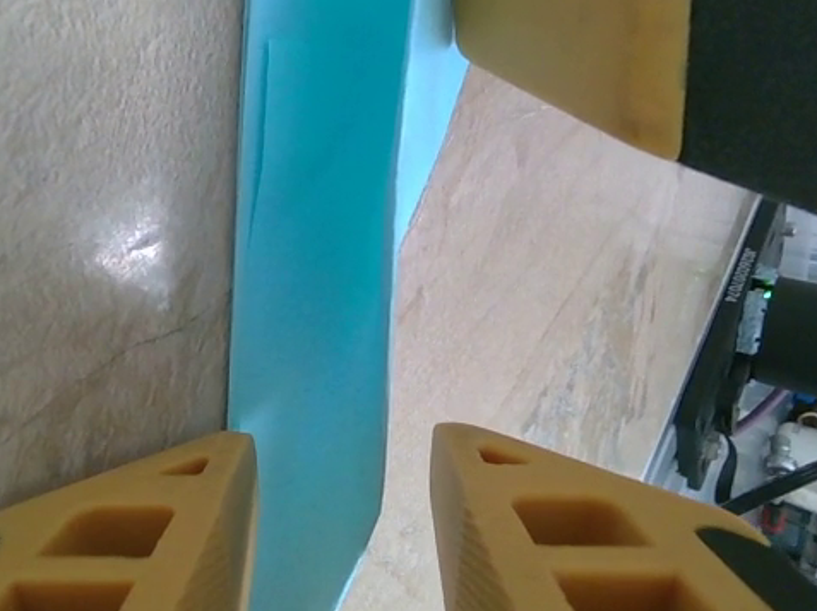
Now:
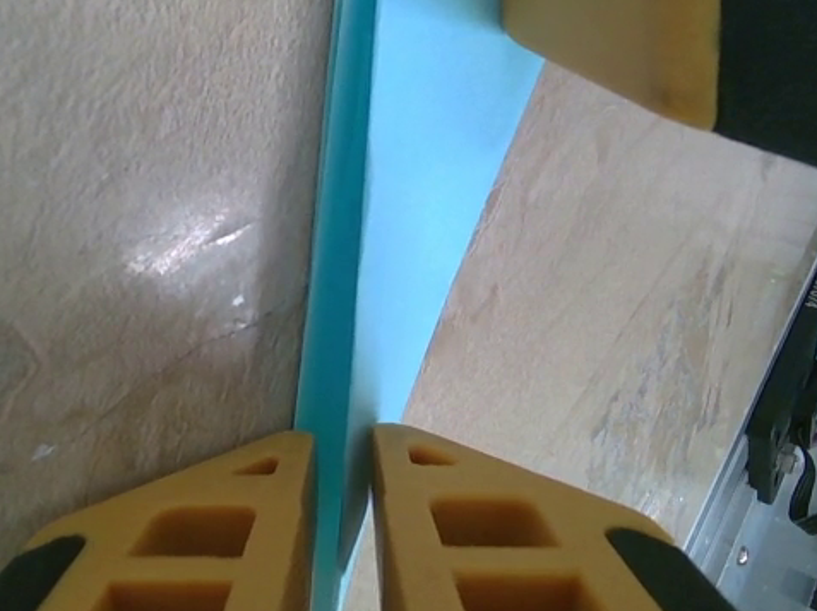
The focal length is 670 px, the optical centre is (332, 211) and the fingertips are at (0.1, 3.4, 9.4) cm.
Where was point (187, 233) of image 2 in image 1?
[109, 241]
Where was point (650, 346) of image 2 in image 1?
[576, 342]
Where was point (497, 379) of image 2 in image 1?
[426, 377]
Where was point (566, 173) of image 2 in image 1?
[486, 178]
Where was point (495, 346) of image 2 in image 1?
[423, 345]
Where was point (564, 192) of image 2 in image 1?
[485, 196]
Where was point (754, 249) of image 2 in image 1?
[673, 247]
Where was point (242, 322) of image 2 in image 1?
[167, 327]
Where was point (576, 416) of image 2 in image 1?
[506, 412]
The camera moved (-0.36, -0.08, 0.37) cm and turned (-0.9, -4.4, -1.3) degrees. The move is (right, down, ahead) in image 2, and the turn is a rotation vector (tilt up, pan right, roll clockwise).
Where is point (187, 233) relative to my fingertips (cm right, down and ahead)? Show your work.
In image 1: (109, 241)
Lens distortion: small
With the camera's turn undone = (109, 241) rotated by (0.9, 4.4, 1.3) degrees = (164, 226)
Shift in x = 164 - 187 = -23 px
Pixels from centre = 164 - 332 = -168 px
Depth = (focal length * move right - pixels from centre * move ahead) / shift = (670 * (-0.36) - (-168) * 0.37) / (-23) = (-241.2 - (-62.16)) / (-23) = -179.04 / (-23) = 7.8 cm
Right of the camera = (x - centre x) * depth / focal length = (187 - 332) * 7.8 / 670 = -1.7 cm
Down from the camera = (y - centre y) * depth / focal length = (233 - 211) * 7.8 / 670 = 0.3 cm
Offset = (right, down, depth) - fingertips = (-1.7, 0.3, 7.8) - (0.1, 3.4, 9.4) = (-1.8, -3.1, -1.6) cm
If I closed now, would that point be between the fingertips? no
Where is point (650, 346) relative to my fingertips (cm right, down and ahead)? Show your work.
In image 1: (576, 342)
Lens distortion: small
With the camera's turn undone = (576, 342) rotated by (0.9, 4.4, 1.3) degrees = (632, 341)
Shift in x = 632 - 650 = -18 px
Pixels from centre = 632 - 332 = 300 px
Depth = (focal length * move right - pixels from centre * move ahead) / shift = (670 * (-0.36) - 300 * 0.37) / (-18) = (-241.2 - 111) / (-18) = -352.2 / (-18) = 19.6 cm
Right of the camera = (x - centre x) * depth / focal length = (650 - 332) * 19.6 / 670 = 9.3 cm
Down from the camera = (y - centre y) * depth / focal length = (346 - 211) * 19.6 / 670 = 3.9 cm
Offset = (right, down, depth) - fingertips = (9.3, 3.9, 19.6) - (0.1, 3.4, 9.4) = (9.2, 0.5, 10.2) cm
If I closed now, would that point be between the fingertips? no
